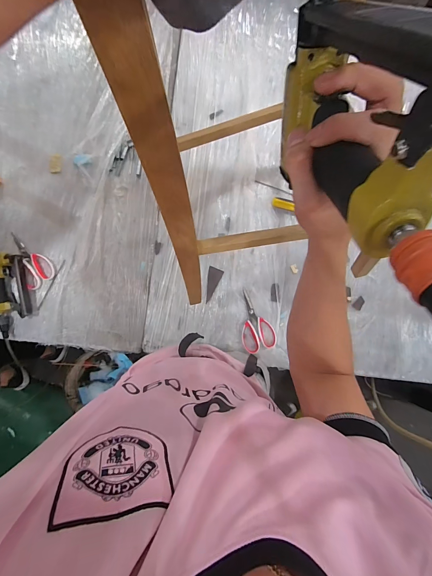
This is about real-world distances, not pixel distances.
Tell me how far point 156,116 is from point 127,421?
0.937 ft

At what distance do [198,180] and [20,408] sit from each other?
1.40m

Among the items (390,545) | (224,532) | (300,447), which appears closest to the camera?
(224,532)

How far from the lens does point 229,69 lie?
871mm

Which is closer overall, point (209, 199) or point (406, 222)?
point (406, 222)

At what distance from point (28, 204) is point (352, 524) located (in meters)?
1.02

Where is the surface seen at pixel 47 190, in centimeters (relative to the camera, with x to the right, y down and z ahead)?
(-51.2, -29.9, 86.0)

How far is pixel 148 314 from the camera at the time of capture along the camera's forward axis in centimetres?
83.7

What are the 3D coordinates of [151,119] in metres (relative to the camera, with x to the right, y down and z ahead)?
(-0.063, -0.167, 0.275)

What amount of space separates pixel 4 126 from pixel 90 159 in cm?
31.7

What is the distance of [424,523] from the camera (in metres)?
0.21

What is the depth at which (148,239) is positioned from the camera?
2.737 feet

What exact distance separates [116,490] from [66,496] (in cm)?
2.8

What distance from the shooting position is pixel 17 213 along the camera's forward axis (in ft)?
2.80

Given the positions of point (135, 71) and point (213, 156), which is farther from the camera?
point (213, 156)

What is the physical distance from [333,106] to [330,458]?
0.29m

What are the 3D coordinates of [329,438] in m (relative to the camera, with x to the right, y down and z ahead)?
(0.112, 0.147, 0.279)

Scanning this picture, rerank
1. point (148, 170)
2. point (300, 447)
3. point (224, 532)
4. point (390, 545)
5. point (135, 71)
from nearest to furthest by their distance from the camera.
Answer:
point (224, 532) → point (390, 545) → point (135, 71) → point (300, 447) → point (148, 170)

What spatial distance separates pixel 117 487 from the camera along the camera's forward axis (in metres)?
0.18

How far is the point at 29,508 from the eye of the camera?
0.16 metres

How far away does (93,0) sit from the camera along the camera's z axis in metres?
0.19

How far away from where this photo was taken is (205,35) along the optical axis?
895mm

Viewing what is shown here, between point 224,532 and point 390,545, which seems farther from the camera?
point 390,545
